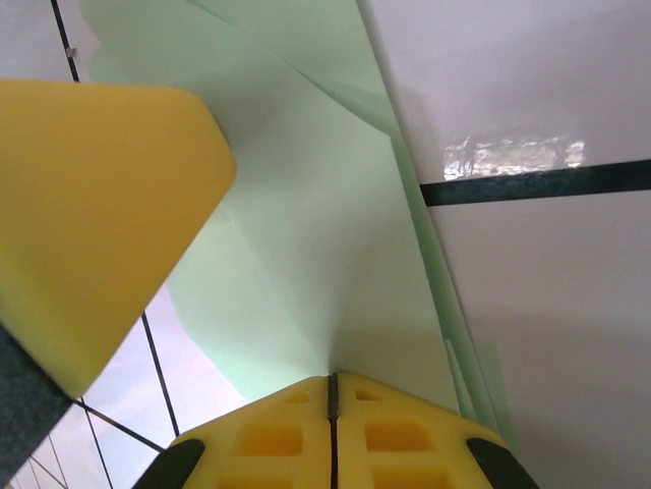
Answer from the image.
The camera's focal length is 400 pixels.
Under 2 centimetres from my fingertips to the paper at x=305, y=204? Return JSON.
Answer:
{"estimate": false}
